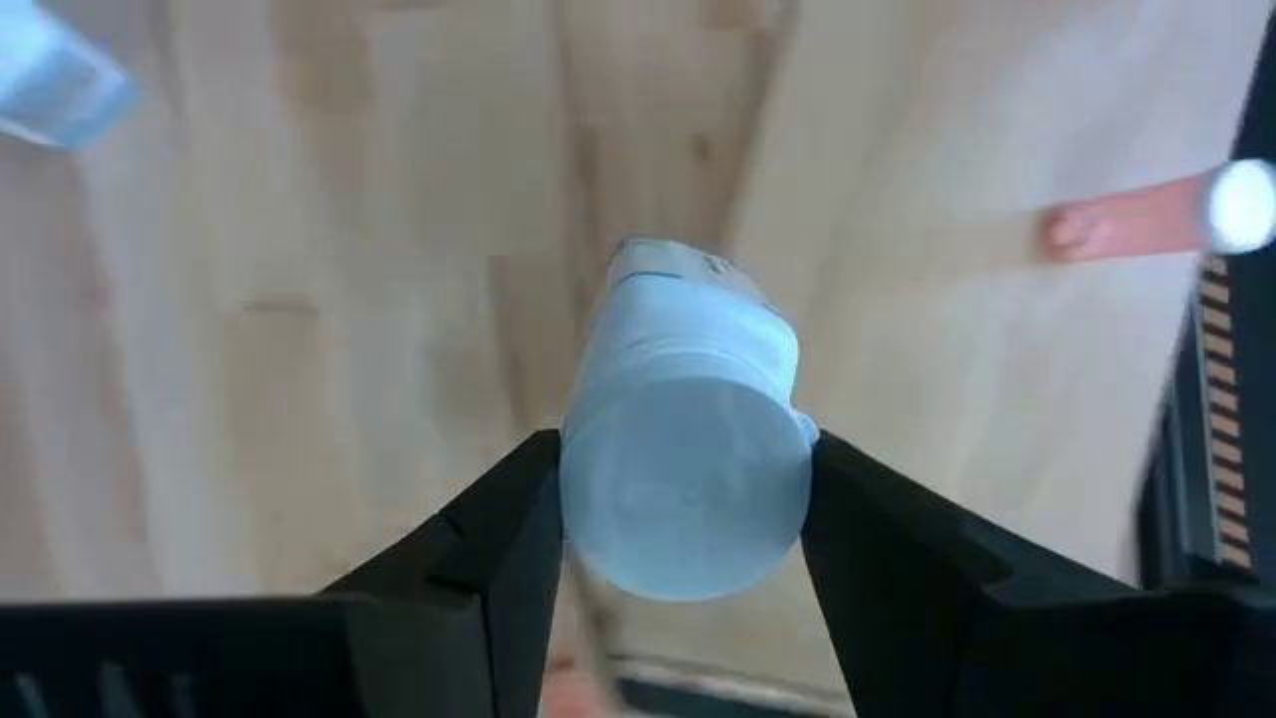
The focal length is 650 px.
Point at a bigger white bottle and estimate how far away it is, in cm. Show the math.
Position in the image: (684, 471)
Edge pixels: (572, 395), (810, 461)
Size in the image = √((810 - 572)² + (461 - 395)²) = 247 px
True size ≈ 3.7 cm
Depth = focal length · true size / size in the image = 650 · 3.7 / 247 = 9.7 cm
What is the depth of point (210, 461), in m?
0.336
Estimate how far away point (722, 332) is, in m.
0.109
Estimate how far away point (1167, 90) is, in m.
0.277
